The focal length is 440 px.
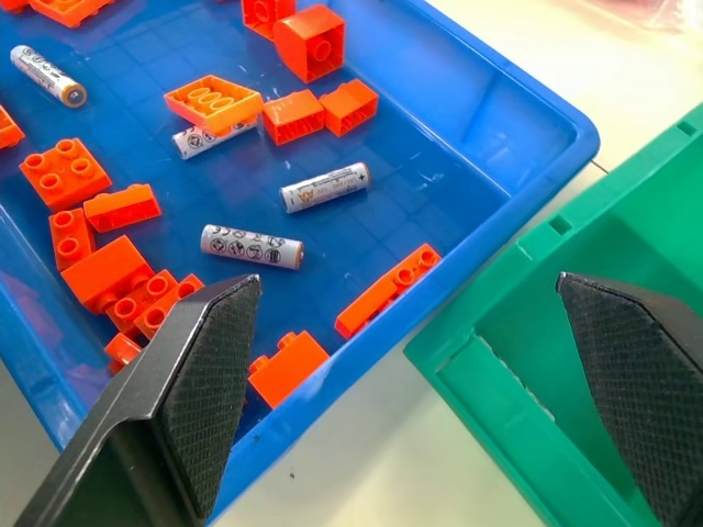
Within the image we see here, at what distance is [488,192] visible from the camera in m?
0.247

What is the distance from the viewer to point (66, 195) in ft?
0.693

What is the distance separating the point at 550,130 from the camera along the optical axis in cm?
21.1

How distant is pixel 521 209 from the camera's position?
17.3cm

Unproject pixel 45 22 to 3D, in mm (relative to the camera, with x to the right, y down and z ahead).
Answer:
(-194, -156, 277)

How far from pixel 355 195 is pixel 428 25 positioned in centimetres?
10.2

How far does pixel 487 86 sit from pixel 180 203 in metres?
0.173

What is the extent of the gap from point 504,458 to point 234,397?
0.111 metres

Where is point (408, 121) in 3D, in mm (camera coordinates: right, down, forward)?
(38, -87, 267)

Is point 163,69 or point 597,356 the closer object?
point 597,356

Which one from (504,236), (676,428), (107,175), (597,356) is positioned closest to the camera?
(676,428)

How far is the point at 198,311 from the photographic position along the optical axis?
74mm

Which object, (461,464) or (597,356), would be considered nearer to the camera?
(597,356)

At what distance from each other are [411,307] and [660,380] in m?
0.091

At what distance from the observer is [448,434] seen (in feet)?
0.623

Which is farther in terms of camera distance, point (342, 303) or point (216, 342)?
point (342, 303)

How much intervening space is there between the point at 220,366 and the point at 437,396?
142 millimetres

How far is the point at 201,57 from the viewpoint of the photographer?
276mm

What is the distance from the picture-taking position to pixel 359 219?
23.4 centimetres

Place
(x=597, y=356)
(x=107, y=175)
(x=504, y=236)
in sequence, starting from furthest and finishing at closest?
(x=107, y=175) → (x=504, y=236) → (x=597, y=356)

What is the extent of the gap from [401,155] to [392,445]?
15.8 centimetres

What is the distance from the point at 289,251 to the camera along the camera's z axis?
0.207m

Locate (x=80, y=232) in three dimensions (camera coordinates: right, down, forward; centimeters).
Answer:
(-12.4, -1.4, 20.1)
